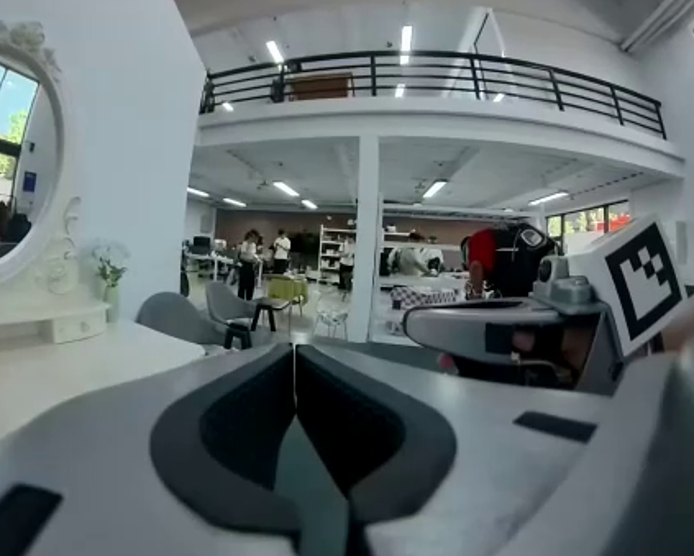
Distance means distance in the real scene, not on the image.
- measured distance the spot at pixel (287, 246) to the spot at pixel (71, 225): 5.183 m
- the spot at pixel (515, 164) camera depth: 3.051 m
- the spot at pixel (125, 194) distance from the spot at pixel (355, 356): 1.041 m
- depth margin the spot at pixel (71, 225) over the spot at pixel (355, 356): 0.345 m
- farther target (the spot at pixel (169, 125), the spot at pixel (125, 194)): the spot at pixel (169, 125)
